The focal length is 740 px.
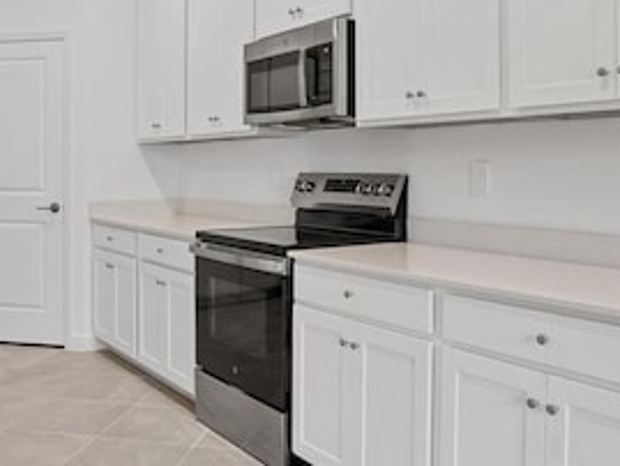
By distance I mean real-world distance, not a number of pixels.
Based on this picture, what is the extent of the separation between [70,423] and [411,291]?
193cm

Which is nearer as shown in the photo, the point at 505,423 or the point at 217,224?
the point at 505,423

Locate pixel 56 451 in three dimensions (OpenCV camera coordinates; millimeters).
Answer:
(-1044, 886, 3062)

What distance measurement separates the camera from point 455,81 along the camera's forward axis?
2.42 metres

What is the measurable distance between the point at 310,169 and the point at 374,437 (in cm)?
159

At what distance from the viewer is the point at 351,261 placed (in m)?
2.46

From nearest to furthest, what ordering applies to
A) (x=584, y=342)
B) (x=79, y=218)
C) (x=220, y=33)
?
(x=584, y=342) < (x=220, y=33) < (x=79, y=218)

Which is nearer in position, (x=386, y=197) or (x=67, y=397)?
(x=386, y=197)

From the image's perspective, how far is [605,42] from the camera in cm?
198

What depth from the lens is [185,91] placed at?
407 cm

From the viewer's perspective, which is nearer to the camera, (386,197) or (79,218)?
(386,197)

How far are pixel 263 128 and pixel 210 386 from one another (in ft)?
3.97

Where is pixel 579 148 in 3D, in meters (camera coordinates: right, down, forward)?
(0.87, -0.28, 2.40)

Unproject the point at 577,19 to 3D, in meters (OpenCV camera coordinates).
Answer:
(0.74, -0.60, 2.04)

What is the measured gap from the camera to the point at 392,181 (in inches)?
121

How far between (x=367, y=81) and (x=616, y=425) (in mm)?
1542

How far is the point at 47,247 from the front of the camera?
15.1ft

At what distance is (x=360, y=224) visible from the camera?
320cm

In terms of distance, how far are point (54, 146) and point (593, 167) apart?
11.0ft

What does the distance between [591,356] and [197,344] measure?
79.6 inches

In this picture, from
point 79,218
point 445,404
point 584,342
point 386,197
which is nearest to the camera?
point 584,342

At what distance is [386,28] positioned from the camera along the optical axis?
2.68 metres

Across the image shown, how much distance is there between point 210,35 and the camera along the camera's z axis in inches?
149
